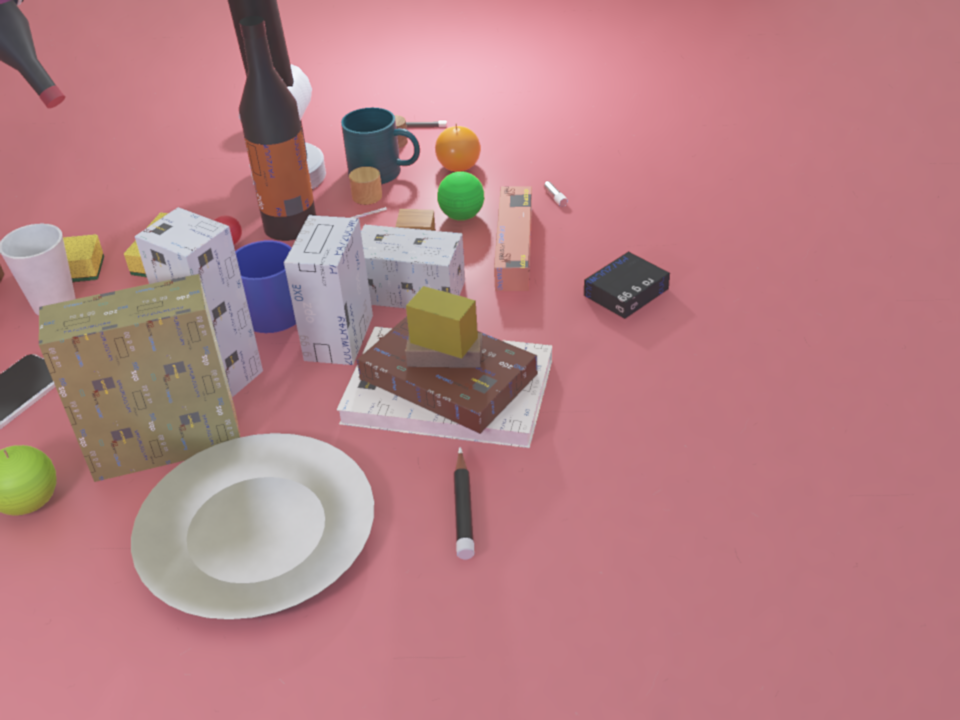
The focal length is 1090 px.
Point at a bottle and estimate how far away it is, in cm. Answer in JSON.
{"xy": [273, 140], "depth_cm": 140.6}
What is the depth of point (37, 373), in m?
1.304
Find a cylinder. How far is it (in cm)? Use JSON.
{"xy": [365, 185], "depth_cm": 154.6}
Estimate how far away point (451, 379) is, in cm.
119.3
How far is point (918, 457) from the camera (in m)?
1.146
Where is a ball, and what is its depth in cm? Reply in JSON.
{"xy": [460, 196], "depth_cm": 147.9}
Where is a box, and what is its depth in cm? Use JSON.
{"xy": [329, 289], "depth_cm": 122.9}
